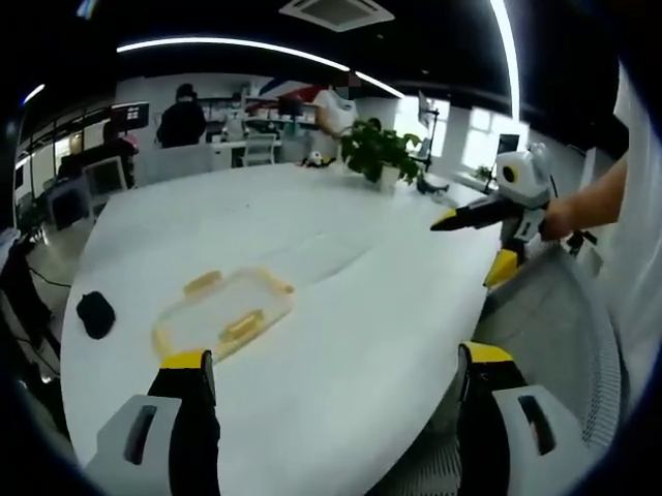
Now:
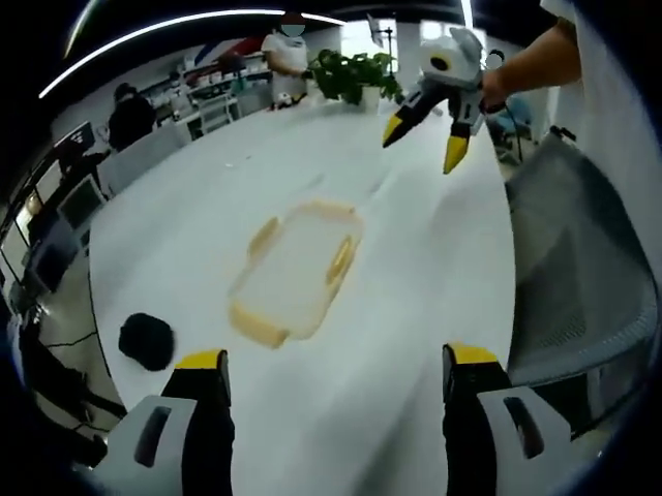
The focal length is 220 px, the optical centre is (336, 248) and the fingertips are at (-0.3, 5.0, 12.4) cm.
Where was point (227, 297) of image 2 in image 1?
[157, 319]
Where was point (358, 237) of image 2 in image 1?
[278, 315]
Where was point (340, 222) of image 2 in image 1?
[273, 296]
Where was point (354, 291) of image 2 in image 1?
[246, 358]
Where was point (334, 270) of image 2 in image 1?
[231, 333]
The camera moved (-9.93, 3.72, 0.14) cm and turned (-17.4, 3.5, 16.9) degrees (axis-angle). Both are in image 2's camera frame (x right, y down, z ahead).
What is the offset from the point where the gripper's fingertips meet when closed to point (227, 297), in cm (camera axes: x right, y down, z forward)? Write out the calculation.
In image 1: (157, 319)
Lens distortion: too large to triangulate
Estimated depth ≈ 22.4 cm
Right of the camera ≈ -12.4 cm
Down from the camera ≈ 5.5 cm
From the fingertips = (right, down, depth) − fingertips = (-12.4, 5.5, 22.4) − (-0.3, 5.0, 12.4) = (-12.1, 0.5, 10.0) cm
If I closed now, would that point be between the fingertips? no
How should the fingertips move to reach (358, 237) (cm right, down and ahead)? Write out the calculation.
In image 1: (278, 315)
Lens distortion: small
With the camera's turn undone = (278, 315) rotated by (17.4, -3.5, -16.9) degrees = (279, 263)
Disparity in x = 279 − 358 = -79 px
Pixels from centre = 279 − 336 = -57 px
Depth = (focal length × move right − pixels from centre × move ahead) / disparity = (220 × (-9.93) − (-57) × 0.14) / (-79) = (-2184.6 − (-7.98)) / (-79) = -2176.62 / (-79) = 27.6 cm
Right of the camera = (x − centre x) × depth / focal length = (358 − 336) × 27.6 / 220 = 2.8 cm
Down from the camera = (y − centre y) × depth / focal length = (237 − 248) × 27.6 / 220 = -1.4 cm
From the fingertips = (right, down, depth) − fingertips = (2.8, -1.4, 27.6) − (-0.3, 5.0, 12.4) = (3.1, -6.4, 15.2) cm
If I closed now, would that point be between the fingertips? no
